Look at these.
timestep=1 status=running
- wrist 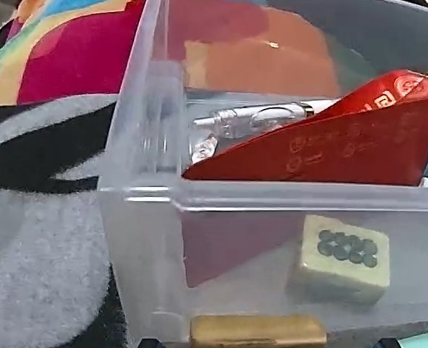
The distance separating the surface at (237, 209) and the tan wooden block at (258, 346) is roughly 5.0 centimeters.
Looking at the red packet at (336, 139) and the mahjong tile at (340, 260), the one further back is the red packet.
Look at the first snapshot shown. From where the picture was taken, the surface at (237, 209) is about 7.9 centimeters away.
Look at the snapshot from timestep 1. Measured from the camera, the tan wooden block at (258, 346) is 10.6 centimeters away.
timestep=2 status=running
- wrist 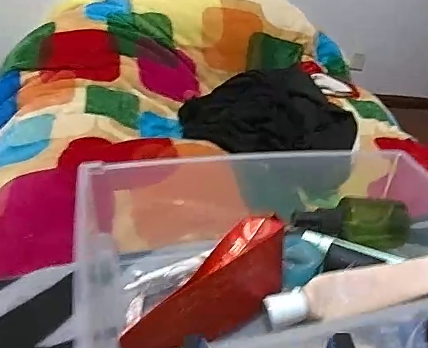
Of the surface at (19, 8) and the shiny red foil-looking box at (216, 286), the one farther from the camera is the surface at (19, 8).
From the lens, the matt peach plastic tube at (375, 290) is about 24.4 centimeters away.
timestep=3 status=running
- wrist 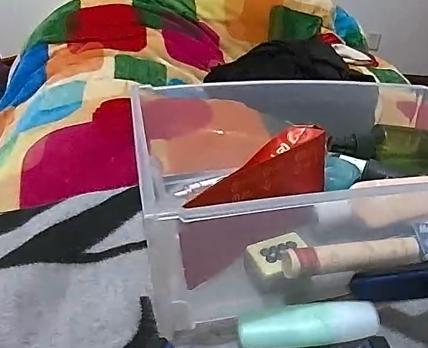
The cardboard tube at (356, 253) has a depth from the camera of 18.8 centimeters.
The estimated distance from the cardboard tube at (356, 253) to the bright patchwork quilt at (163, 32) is 70.6 centimeters.
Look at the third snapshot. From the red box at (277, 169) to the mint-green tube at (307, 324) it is 9.2 centimeters.
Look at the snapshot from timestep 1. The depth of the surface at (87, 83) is 34.9 centimeters.
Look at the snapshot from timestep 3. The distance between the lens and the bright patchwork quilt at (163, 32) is 79.1 centimeters.
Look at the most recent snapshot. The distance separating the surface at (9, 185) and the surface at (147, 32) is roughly 46.4 centimeters.
